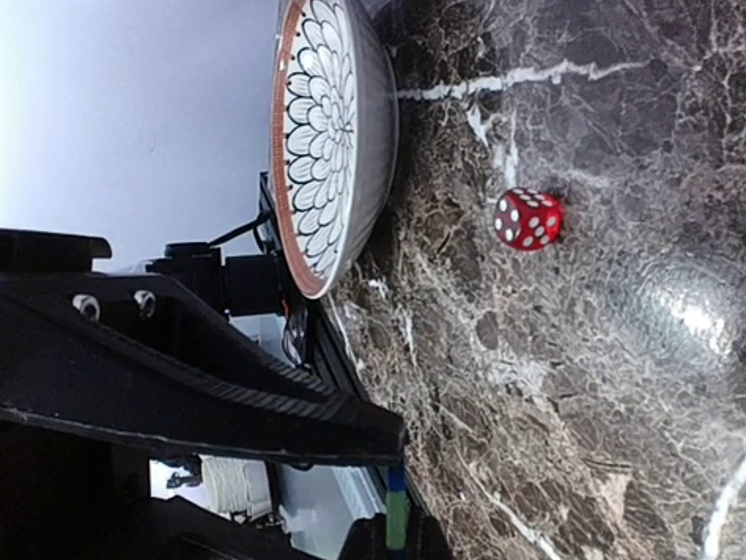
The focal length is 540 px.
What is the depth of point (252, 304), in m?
0.522
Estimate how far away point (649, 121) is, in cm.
12.8
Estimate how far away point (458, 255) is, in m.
0.232
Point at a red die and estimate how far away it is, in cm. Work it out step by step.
Position in the image: (528, 216)
Edges: (494, 213), (559, 226)
Span in pixels = √((559 − 494)² + (226 − 213)²) = 66 px
Physical span ≈ 2.1 cm
Distance = focal length × physical span ÷ span in pixels = 540 × 2.1 ÷ 66 = 17.2 cm
